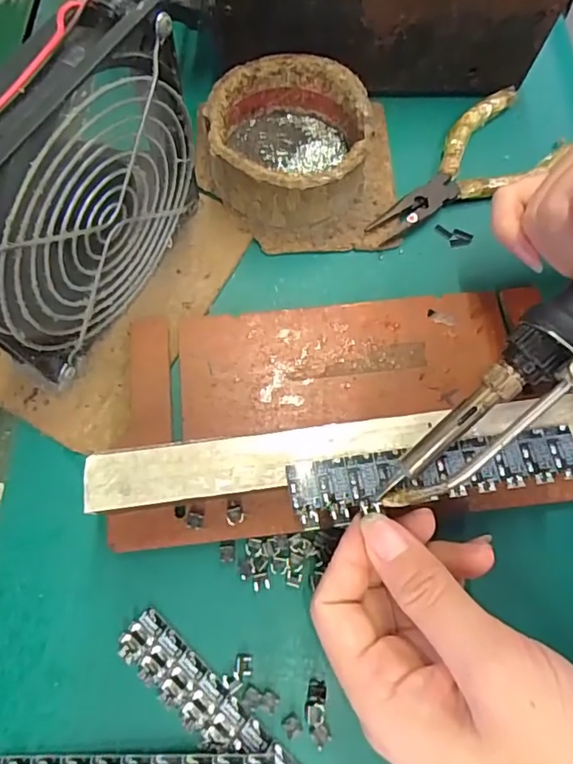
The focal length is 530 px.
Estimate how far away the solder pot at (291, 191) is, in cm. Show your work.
Opposite edges: (196, 156), (391, 157)
Physical span: about 10.2 cm
Span in the image = sqrt((391 - 196)^2 + (157 - 156)^2) = 195 px
Depth = focal length * physical span / span in the image = 530 * 10.2 / 195 = 27.7 cm
